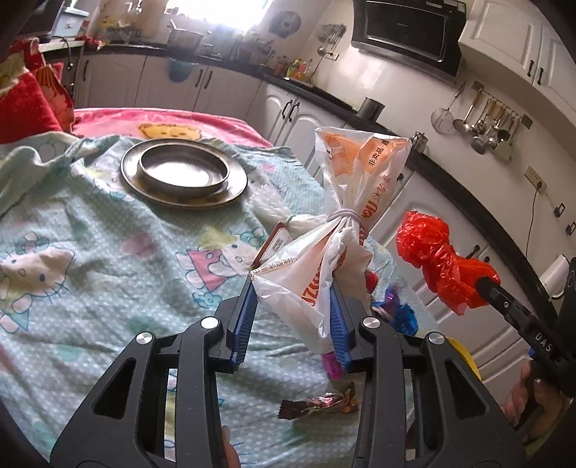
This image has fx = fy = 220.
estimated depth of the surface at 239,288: 208 mm
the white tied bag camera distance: 128 mm
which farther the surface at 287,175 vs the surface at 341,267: The surface at 287,175
